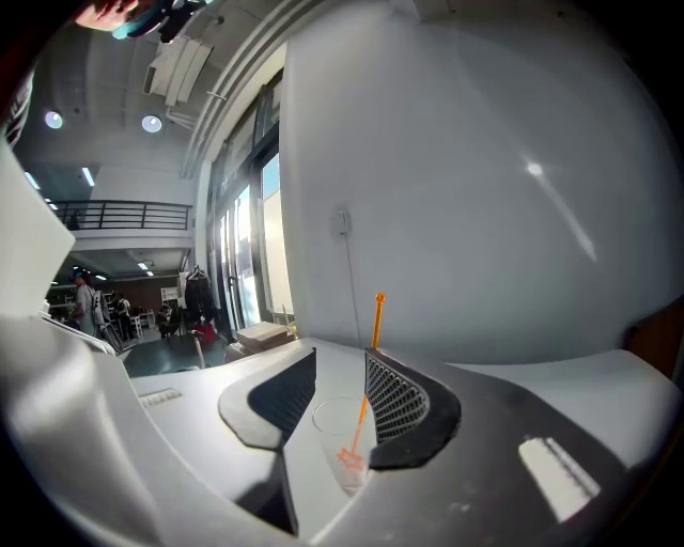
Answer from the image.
<question>closer one? pixel (212, 284) / pixel (224, 311)</question>
<answer>Pixel (224, 311)</answer>
<question>distance pixel (431, 134) and pixel (224, 311)
Roughly is fine.</question>
<answer>Approximately 3.4 m</answer>
<question>the camera and pixel (238, 355) more than 0.4 m apart?</question>
<answer>Yep</answer>
<question>Next: depth of pixel (203, 299) minus depth of pixel (448, 190). Roughly is fine.</question>
<answer>Approximately 1.9 m</answer>
<question>What distance separates pixel (203, 299) from pixel (238, 355)? Roughly is fine.</question>
<answer>Approximately 2.5 m</answer>
